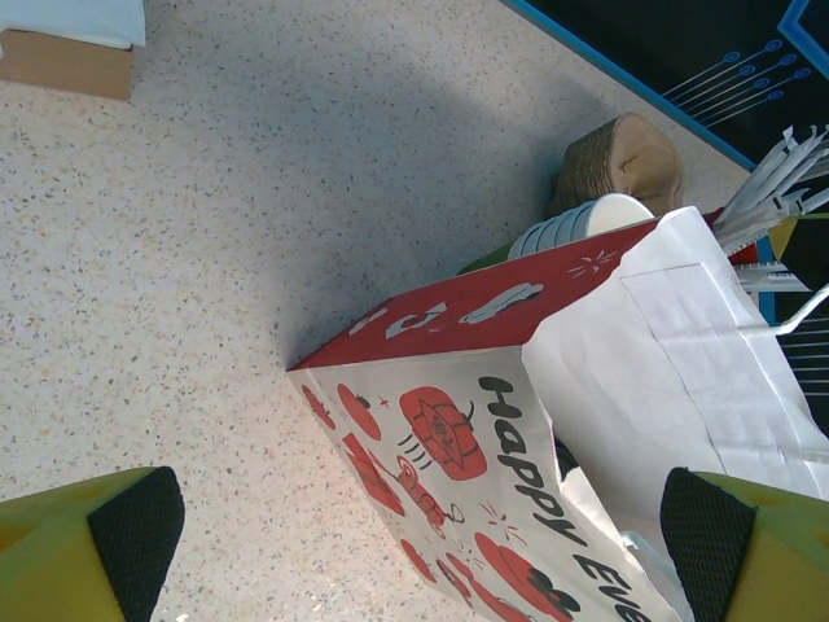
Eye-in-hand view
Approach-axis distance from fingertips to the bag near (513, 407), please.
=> 0.062 metres.
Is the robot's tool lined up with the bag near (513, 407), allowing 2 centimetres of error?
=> Nope.
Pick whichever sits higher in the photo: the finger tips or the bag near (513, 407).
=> The bag near (513, 407).
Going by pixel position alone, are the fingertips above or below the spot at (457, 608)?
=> Above.
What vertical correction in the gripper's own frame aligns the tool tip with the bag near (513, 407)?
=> Down: 0.027 metres.
